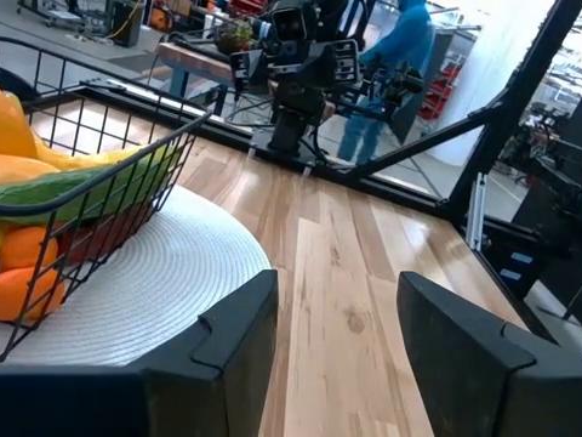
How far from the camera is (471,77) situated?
423.9 cm

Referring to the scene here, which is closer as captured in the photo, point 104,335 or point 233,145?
point 104,335

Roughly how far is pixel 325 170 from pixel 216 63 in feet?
3.630

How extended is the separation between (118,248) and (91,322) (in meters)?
0.095

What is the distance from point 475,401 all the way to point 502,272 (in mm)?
830

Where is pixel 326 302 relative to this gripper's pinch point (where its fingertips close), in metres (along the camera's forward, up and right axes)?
(0.289, -0.066, 0.021)

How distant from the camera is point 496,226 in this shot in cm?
76.6

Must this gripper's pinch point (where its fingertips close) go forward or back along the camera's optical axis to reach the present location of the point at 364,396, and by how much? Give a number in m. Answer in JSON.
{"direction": "forward", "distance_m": 0.195}

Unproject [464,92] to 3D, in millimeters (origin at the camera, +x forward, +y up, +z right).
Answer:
(4309, 1408, 1953)

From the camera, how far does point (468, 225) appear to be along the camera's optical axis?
704mm

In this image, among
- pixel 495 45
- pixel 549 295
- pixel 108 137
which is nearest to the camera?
pixel 108 137

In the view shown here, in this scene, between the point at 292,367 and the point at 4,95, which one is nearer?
the point at 292,367

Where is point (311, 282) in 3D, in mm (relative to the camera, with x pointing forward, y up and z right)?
(423, -69, 22)

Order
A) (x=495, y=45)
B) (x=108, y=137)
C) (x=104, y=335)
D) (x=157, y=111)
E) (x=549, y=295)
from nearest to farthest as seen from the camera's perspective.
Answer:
(x=104, y=335), (x=108, y=137), (x=157, y=111), (x=549, y=295), (x=495, y=45)

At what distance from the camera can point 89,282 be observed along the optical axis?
31.8 centimetres

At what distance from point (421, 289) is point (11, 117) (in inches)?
15.17

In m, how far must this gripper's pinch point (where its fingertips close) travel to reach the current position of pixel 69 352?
0.227

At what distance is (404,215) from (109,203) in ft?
1.744

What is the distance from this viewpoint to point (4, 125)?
1.112 feet

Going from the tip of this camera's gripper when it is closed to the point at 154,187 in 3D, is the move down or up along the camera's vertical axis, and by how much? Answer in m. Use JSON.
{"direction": "up", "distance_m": 0.049}

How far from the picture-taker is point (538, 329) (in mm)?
491

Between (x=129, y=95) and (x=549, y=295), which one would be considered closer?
(x=129, y=95)

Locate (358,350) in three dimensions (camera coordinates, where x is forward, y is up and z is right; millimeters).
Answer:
(350, -119, 61)

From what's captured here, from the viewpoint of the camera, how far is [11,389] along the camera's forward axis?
34mm

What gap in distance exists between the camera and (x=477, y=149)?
0.702m

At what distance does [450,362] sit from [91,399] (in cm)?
6.4

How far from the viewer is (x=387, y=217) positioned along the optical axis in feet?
2.196
